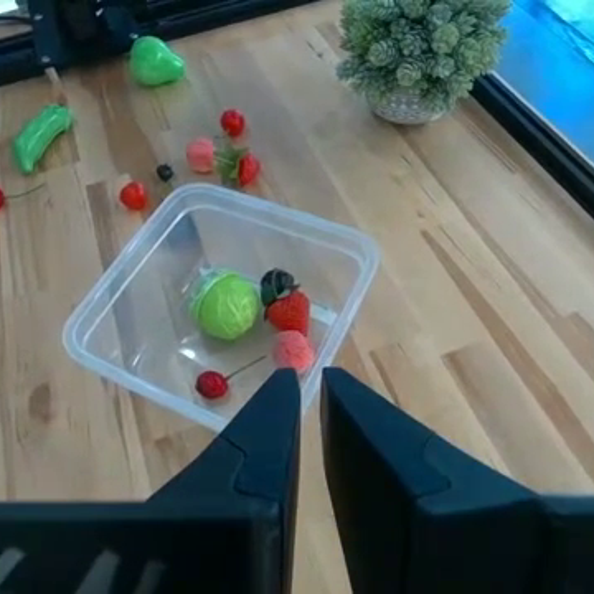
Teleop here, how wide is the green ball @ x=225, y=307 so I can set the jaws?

Around 5 cm

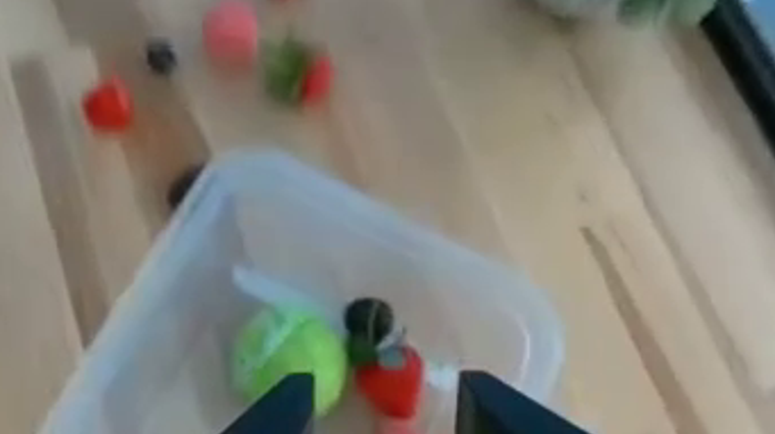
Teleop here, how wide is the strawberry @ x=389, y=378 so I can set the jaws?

Around 3 cm

